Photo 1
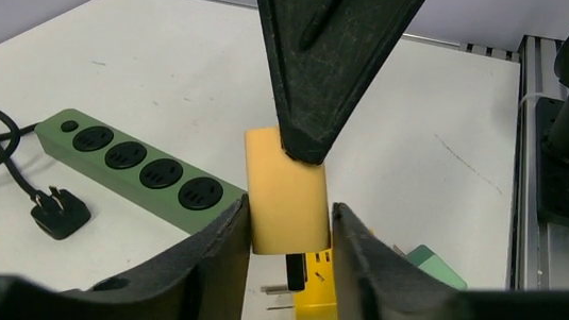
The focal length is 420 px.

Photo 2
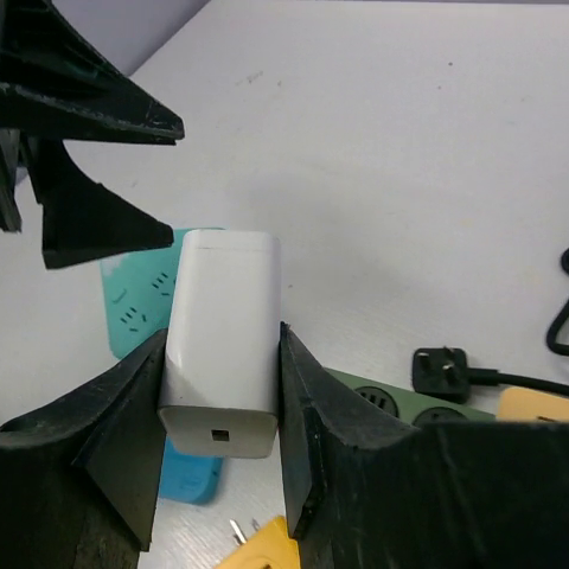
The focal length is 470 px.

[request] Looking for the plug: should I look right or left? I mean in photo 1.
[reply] left
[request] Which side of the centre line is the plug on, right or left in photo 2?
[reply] right
